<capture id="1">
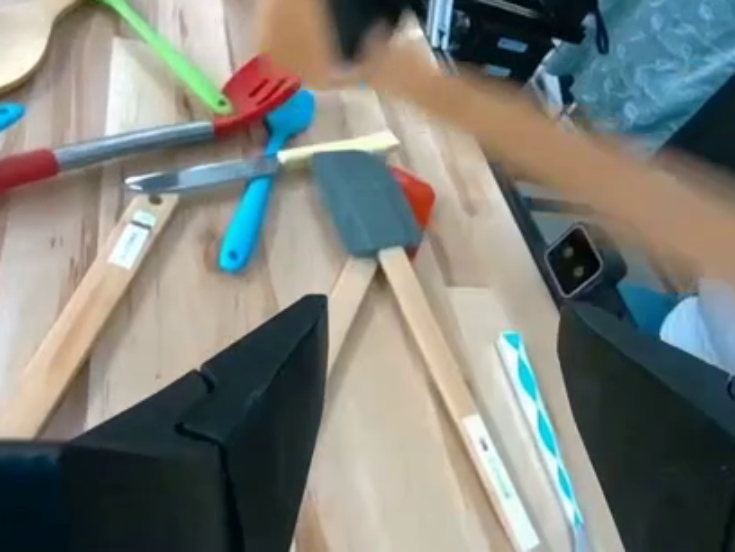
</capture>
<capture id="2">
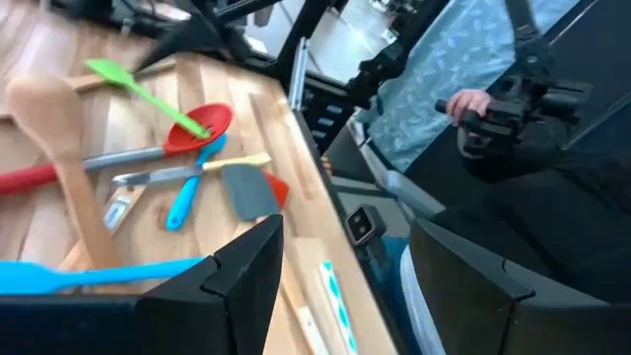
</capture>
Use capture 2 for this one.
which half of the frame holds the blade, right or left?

left

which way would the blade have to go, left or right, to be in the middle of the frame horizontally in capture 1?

right

